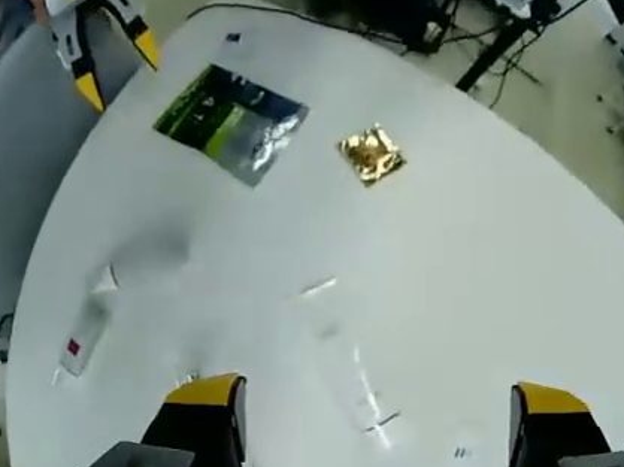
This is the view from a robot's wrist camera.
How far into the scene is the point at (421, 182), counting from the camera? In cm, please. 35.8 cm.
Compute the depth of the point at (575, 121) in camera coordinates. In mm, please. 1446 mm.
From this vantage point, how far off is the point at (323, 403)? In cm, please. 29.2 cm.
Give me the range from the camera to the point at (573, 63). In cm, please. 162.4 cm.
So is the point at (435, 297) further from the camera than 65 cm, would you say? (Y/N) N.
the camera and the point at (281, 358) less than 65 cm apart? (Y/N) Y.
